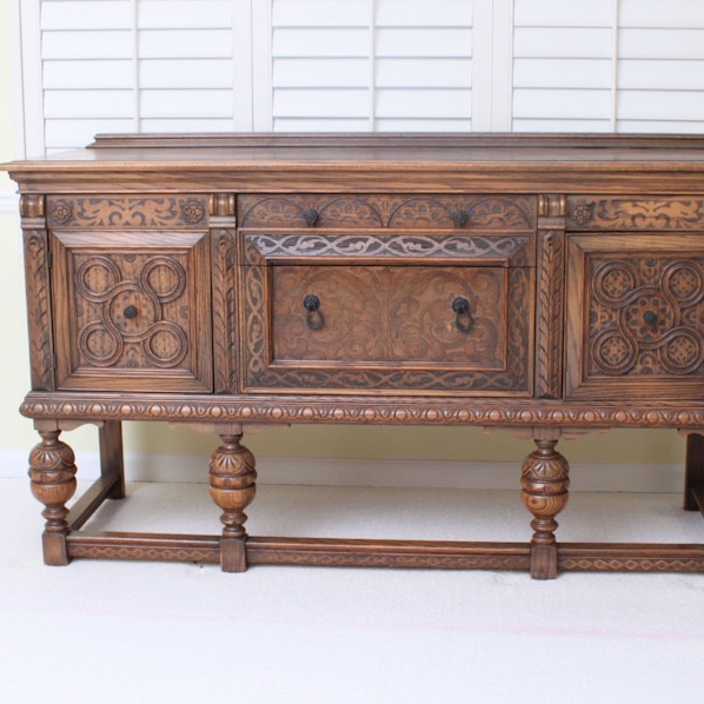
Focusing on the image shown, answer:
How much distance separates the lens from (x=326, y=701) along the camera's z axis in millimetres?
2041

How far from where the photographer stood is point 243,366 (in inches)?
98.6

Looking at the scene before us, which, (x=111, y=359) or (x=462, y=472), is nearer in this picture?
(x=111, y=359)

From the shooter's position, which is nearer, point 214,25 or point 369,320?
point 369,320

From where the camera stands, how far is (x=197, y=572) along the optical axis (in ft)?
8.53

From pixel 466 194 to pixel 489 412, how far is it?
45cm

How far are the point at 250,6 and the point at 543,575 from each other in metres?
1.52

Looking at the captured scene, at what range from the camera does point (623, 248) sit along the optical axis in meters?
2.38

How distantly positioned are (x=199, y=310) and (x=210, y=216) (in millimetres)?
198

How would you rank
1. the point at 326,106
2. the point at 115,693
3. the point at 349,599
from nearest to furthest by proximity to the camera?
the point at 115,693, the point at 349,599, the point at 326,106

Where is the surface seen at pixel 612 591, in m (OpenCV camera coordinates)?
(0.55, 0.50, 2.48)

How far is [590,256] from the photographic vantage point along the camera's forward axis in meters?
2.39

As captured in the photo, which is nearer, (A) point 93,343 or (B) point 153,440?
(A) point 93,343

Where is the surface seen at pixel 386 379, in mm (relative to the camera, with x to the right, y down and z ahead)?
(73, 58, 2482)

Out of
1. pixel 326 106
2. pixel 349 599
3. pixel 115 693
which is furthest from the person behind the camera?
pixel 326 106

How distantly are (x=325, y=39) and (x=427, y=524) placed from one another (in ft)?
3.96

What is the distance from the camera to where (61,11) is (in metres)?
2.97

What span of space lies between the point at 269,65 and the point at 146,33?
32 centimetres

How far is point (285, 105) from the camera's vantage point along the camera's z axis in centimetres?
294

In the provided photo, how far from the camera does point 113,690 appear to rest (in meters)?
2.09

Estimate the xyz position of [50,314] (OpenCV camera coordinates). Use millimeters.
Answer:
(-635, -78, 2523)

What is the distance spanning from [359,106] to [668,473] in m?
1.23

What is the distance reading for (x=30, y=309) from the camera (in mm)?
2522
